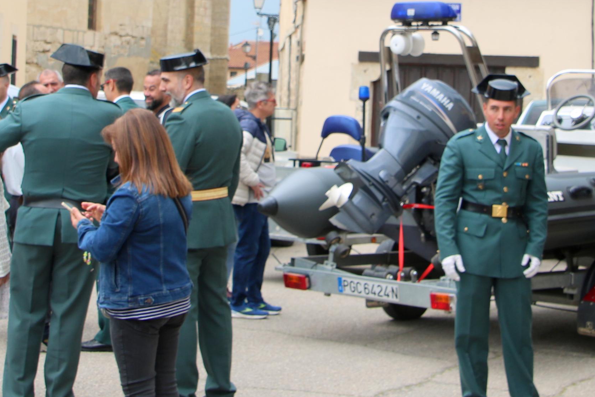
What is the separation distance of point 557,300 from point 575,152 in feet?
10.3

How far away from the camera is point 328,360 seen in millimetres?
7980

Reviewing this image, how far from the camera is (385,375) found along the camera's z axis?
7.55 metres

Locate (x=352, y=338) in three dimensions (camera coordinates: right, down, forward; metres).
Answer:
(0.42, 1.06, 8.83)

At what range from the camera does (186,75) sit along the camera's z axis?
6287 mm

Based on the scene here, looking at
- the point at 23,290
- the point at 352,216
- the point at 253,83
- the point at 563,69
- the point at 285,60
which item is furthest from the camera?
the point at 285,60

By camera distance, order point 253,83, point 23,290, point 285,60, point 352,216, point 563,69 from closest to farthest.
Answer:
point 23,290 → point 352,216 → point 253,83 → point 563,69 → point 285,60

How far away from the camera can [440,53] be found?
19.3m

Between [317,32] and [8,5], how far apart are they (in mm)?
6717

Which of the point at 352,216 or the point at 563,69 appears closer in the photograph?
the point at 352,216

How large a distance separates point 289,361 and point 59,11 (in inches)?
1042

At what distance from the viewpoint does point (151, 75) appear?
886cm

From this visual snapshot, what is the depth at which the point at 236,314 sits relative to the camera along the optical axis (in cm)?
975

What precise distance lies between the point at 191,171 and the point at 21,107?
968 millimetres

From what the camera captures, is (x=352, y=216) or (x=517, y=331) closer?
(x=517, y=331)

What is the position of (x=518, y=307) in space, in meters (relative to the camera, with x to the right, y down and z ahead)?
(1.20, 0.59, 6.28)

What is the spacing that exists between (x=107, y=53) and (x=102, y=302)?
3162 centimetres

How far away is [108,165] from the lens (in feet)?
19.8

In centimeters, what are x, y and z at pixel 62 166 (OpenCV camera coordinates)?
(-121, -17, 586)

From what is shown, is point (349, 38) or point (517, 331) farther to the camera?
point (349, 38)

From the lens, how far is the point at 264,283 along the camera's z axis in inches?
470

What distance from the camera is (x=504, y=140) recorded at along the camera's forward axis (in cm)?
638

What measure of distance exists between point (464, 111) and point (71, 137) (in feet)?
11.3
